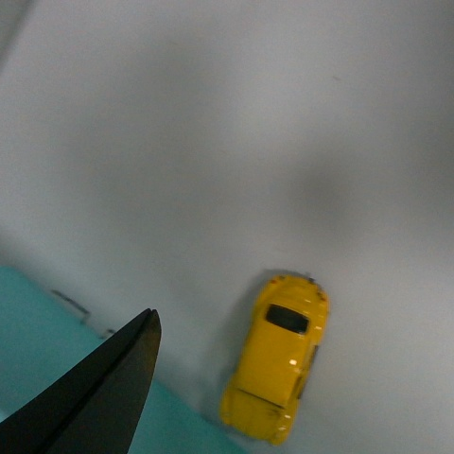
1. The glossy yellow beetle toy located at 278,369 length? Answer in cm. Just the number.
9.6
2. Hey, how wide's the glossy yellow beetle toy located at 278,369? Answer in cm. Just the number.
4.0
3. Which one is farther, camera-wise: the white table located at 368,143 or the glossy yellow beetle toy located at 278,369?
white table
